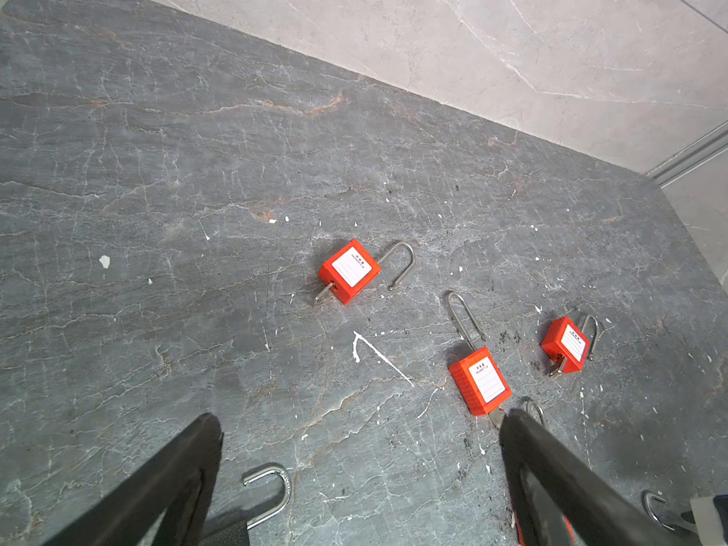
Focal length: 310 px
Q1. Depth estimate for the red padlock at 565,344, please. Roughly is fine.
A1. Roughly 336 mm.

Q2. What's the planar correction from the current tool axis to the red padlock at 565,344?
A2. 226 mm to the right and 142 mm down.

